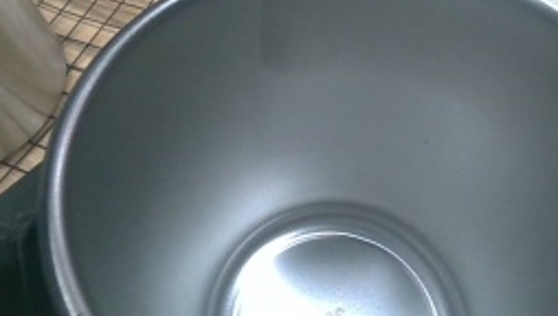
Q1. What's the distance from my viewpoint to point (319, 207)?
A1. 128 mm

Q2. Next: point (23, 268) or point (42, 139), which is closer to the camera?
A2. point (23, 268)

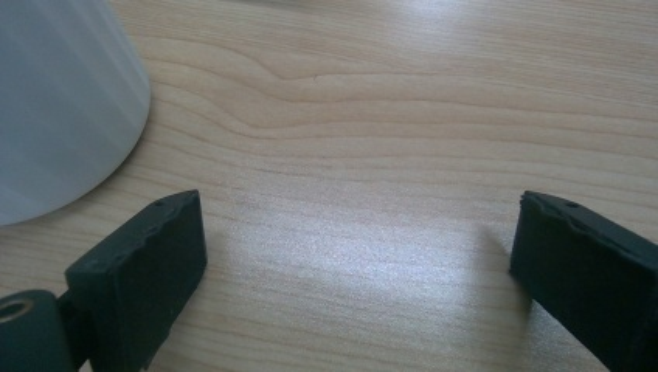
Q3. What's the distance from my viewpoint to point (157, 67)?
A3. 136 mm

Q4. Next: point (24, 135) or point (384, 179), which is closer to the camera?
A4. point (24, 135)

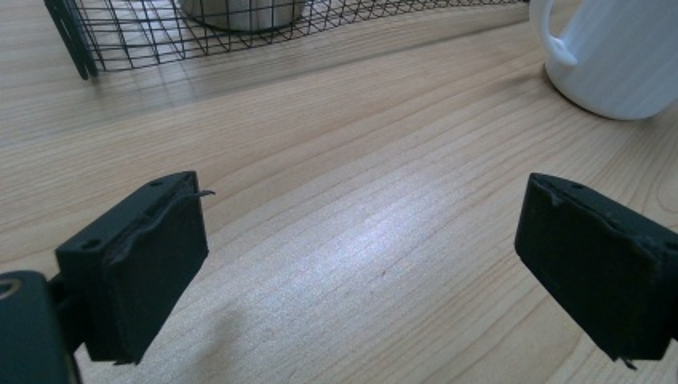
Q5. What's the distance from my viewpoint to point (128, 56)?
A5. 181 mm

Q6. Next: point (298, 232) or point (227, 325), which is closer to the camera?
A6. point (227, 325)

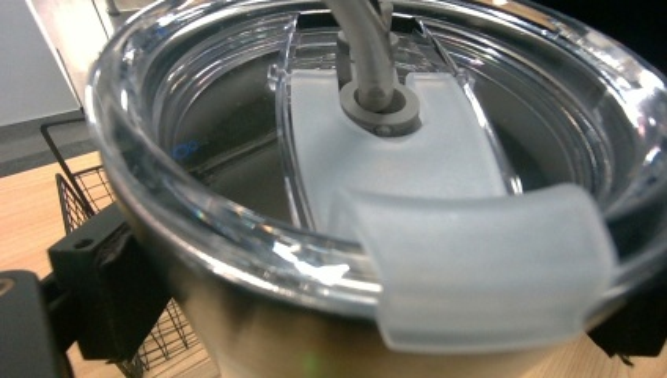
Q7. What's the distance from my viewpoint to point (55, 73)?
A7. 1377 mm

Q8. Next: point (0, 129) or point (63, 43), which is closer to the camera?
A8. point (0, 129)

